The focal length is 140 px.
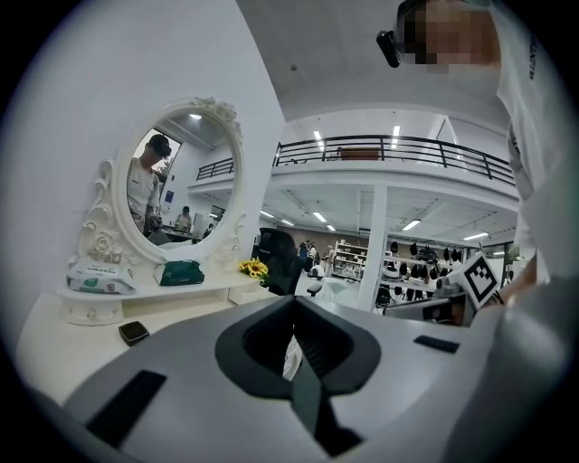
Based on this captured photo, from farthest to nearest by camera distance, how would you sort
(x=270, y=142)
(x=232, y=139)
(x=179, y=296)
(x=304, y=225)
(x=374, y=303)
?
(x=304, y=225)
(x=374, y=303)
(x=270, y=142)
(x=232, y=139)
(x=179, y=296)

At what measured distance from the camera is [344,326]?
0.062 metres

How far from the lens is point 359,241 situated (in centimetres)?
560.6

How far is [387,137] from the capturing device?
2313 millimetres

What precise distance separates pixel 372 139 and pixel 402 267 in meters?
2.850

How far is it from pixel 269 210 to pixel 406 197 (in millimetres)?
4254

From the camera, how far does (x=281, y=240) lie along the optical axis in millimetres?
935

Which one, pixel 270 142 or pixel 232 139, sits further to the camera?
pixel 270 142

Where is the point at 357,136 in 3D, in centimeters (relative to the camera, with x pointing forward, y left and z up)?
(261.7, -152.7, 221.7)

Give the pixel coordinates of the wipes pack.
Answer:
(99, 275)

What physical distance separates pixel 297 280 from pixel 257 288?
13.26 inches

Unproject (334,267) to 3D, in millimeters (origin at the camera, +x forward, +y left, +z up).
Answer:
(5729, -1849, -1574)

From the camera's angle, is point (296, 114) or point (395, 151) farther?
point (296, 114)

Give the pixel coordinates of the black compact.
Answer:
[134,332]

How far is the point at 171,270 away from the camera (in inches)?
13.14

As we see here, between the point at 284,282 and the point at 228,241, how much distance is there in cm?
49.7

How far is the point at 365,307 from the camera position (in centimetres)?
196.3

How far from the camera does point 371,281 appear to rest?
200.4 cm

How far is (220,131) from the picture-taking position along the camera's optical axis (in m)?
0.501
